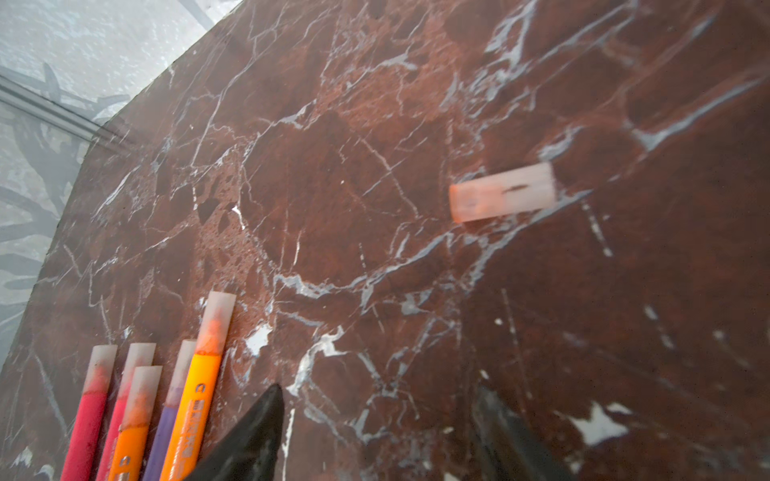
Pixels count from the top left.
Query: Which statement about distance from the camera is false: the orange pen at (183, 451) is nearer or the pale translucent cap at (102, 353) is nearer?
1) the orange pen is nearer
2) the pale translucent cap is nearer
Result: 2
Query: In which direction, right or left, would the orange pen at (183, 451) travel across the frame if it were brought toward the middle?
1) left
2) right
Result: 2
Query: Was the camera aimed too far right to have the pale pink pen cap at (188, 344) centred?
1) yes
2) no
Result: 1
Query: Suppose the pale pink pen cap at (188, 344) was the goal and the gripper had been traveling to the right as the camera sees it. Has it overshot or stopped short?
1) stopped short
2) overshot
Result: 2
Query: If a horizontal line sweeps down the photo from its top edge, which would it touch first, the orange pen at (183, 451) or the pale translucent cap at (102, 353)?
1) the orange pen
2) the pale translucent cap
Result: 2
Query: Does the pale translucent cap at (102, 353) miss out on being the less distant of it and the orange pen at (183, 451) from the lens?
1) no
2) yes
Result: 2
